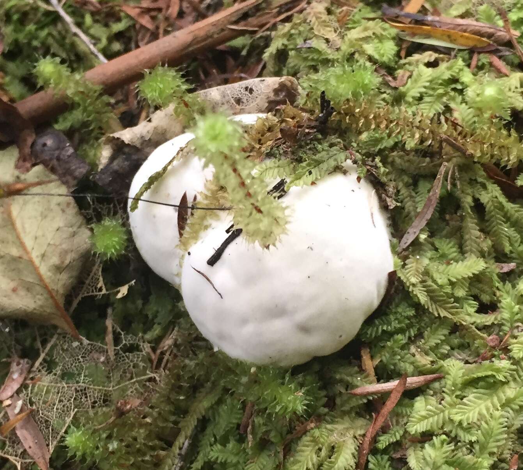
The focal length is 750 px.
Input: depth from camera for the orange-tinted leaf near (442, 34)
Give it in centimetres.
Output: 15.6 centimetres
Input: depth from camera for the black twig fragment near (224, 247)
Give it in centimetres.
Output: 13.4 centimetres
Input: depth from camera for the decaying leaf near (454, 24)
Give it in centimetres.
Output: 15.6 centimetres
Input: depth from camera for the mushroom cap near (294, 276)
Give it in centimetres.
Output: 13.1 centimetres
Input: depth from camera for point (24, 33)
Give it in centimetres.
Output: 17.5 centimetres
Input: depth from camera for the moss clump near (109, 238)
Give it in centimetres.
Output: 16.0 centimetres
